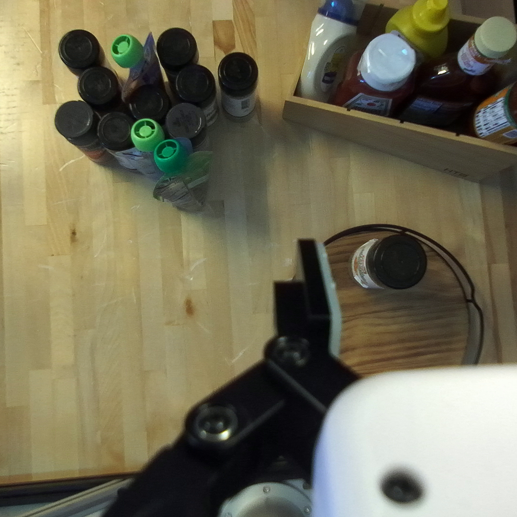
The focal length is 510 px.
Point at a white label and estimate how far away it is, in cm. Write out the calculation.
Pixel: (364, 103)
Edges: (349, 100), (390, 108)
Apparent span = √((390 - 349)² + (108 - 100)²) = 42 px
Real span ≈ 4.8 cm
Distance = focal length · real span / apparent span = 510 · 4.8 / 42 = 58.3 cm
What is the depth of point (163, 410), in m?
0.626
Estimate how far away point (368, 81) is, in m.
0.523
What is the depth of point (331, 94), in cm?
62.4
